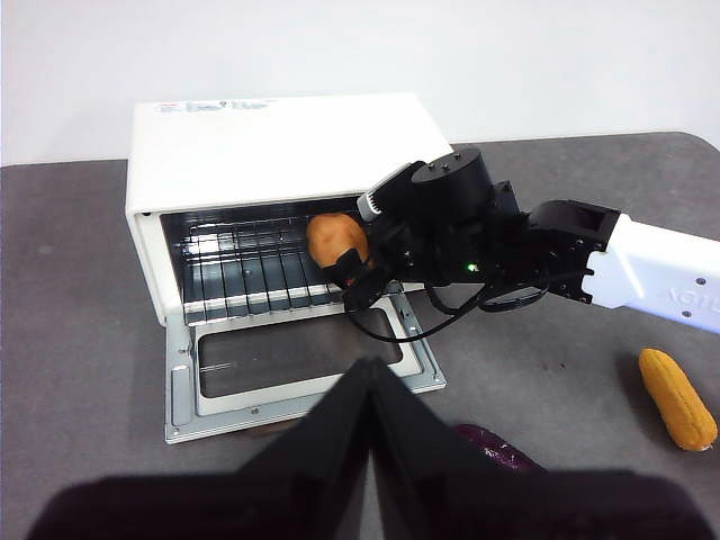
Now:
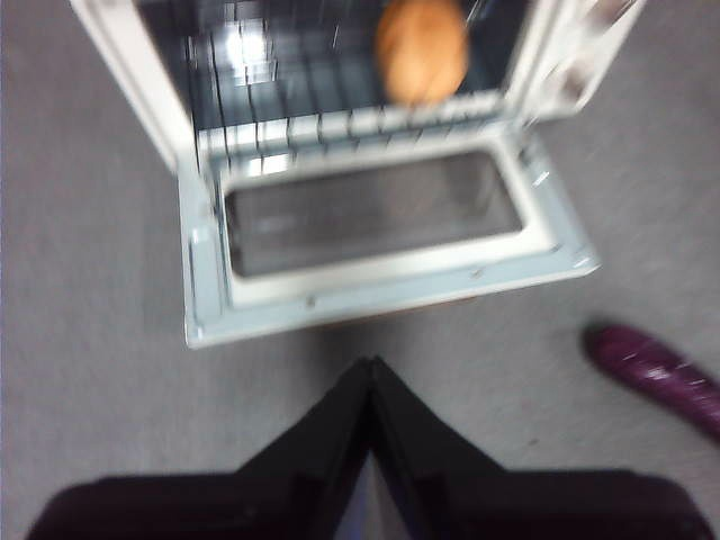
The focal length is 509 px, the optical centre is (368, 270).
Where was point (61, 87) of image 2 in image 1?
[78, 271]
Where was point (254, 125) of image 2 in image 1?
[224, 292]
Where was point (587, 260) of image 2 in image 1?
[441, 379]
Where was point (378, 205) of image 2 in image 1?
[306, 349]
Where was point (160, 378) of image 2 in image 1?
hidden
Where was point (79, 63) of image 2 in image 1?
[93, 255]
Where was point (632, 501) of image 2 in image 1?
on the gripper
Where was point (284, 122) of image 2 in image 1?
[242, 293]
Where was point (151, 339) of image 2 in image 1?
[133, 448]
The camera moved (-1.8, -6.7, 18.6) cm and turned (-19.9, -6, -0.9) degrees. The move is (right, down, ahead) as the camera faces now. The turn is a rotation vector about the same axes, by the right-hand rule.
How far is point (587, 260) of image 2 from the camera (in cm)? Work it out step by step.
Match in image 1: (441, 379)
Lens distortion: small
Without the rotation = (441, 379) rotated by (19.9, 6, 0.9) degrees = (495, 202)
Disparity in x = 495 − 587 = -92 px
Pixels from centre = 495 − 368 = 127 px
Depth = (focal length × move right − pixels from centre × move ahead) ÷ disparity = (509 × (-1.8) − 127 × 18.6) ÷ (-92) = (-916.2 − 2362.2) ÷ (-92) = -3278.4 ÷ (-92) = 35.6 cm
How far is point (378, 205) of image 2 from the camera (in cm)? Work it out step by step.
Match in image 1: (306, 349)
Lens distortion: small
Without the rotation = (306, 349) rotated by (19.9, 6, 0.9) degrees = (360, 170)
Disparity in y = 170 − 205 = -35 px
Pixels from centre = 170 − 270 = -100 px
Depth = (focal length × move down − pixels from centre × move ahead) ÷ disparity = (509 × (-6.7) − (-100) × 18.6) ÷ (-35) = (-3410.3 − (-1860)) ÷ (-35) = -1550.3 ÷ (-35) = 44.3 cm
